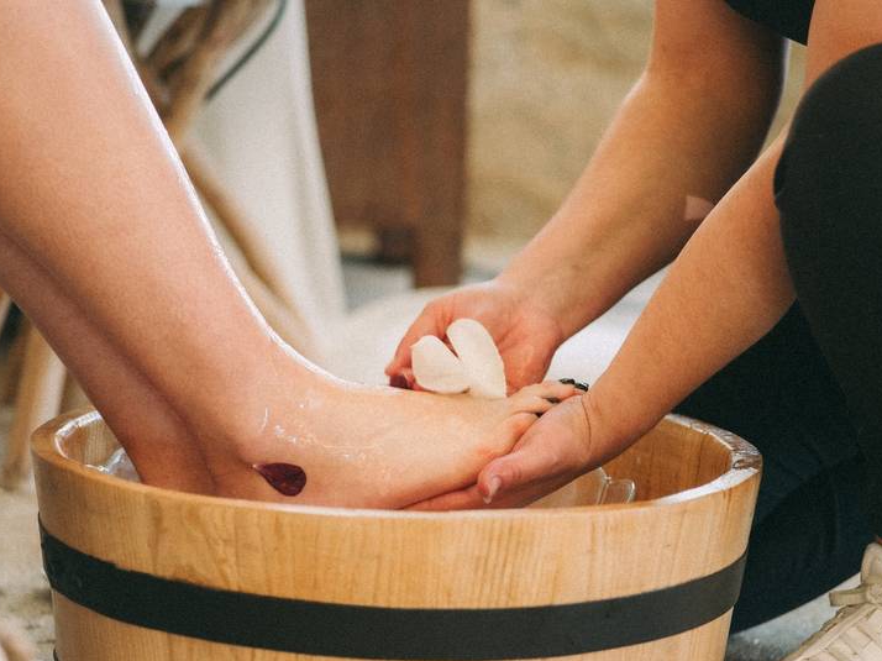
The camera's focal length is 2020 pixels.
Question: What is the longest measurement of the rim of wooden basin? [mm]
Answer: approx. 430 mm

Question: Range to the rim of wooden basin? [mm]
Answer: approx. 1151 mm

